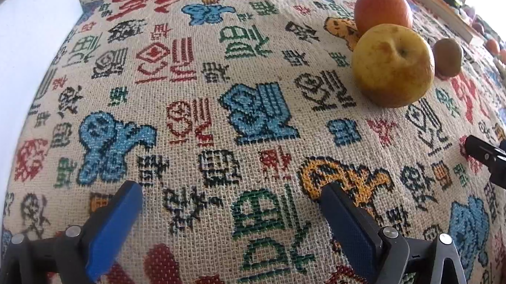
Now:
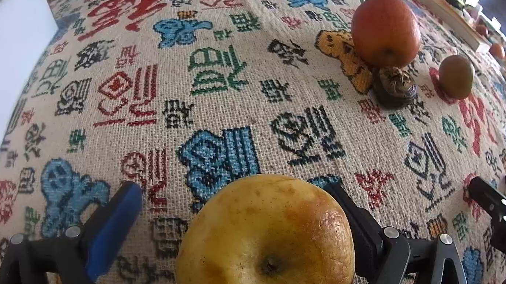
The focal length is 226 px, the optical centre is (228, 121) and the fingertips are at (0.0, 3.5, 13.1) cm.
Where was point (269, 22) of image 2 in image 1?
[284, 9]
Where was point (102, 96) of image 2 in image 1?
[141, 61]
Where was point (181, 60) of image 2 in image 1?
[212, 34]
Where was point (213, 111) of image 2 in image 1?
[246, 71]
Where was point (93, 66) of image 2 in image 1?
[128, 39]
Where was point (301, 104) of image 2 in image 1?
[317, 68]
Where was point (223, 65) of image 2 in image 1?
[249, 38]
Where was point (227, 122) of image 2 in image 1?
[258, 78]
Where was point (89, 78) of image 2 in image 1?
[125, 48]
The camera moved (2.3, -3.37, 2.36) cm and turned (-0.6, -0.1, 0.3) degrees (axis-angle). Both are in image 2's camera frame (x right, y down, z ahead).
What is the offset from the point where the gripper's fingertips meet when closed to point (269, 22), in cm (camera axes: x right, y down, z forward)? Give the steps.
Same point in image 1: (284, 9)
Lens distortion: too large to triangulate
Depth ~ 20.6 cm
Right of the camera ~ 4.0 cm
Down from the camera ~ -9.8 cm
Offset = (right, down, depth) - fingertips = (4.0, -9.8, 20.6) - (0.0, 3.5, 13.1) = (4.0, -13.3, 7.5) cm
Between the fingers? no
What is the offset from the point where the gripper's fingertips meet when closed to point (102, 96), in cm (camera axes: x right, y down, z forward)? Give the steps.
Same point in image 1: (141, 61)
Lens distortion: too large to triangulate
Depth ~ 15.5 cm
Right of the camera ~ -9.8 cm
Down from the camera ~ -2.0 cm
Offset = (right, down, depth) - fingertips = (-9.8, -2.0, 15.5) - (0.0, 3.5, 13.1) = (-9.8, -5.5, 2.4) cm
Between the fingers? no
